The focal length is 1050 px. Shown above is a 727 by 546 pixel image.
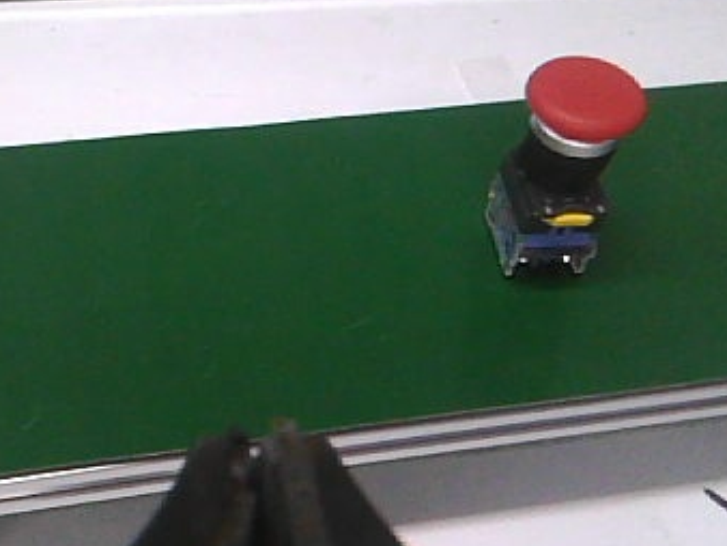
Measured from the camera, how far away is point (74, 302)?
0.355 metres

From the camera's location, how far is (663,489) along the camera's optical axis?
416mm

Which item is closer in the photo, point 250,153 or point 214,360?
point 214,360

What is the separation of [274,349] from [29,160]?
0.425 feet

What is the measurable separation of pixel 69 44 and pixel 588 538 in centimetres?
35.9

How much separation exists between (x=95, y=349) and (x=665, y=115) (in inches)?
10.05

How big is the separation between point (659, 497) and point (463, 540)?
0.079m

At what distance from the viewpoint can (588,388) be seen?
1.167 ft

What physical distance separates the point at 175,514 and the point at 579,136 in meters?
0.260

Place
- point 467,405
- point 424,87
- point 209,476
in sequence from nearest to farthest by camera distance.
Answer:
point 209,476 → point 467,405 → point 424,87

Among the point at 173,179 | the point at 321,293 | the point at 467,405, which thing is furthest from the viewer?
the point at 173,179

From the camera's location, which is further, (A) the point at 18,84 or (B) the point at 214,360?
(A) the point at 18,84

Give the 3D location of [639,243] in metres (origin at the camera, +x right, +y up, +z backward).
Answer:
(0.101, 0.011, -0.402)

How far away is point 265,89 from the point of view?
1.792 feet

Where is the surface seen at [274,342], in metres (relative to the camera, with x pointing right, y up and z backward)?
(-0.030, -0.024, -0.353)

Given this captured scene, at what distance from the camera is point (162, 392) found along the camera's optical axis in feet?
1.099

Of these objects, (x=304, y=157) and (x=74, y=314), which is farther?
(x=304, y=157)

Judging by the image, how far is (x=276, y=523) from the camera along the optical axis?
4.02 inches

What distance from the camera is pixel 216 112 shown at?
20.90 inches

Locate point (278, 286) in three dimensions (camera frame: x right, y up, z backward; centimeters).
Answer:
(-3.0, -0.5, -37.0)

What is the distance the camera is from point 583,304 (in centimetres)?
37.9

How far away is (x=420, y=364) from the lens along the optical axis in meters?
0.354

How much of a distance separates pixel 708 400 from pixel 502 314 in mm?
72
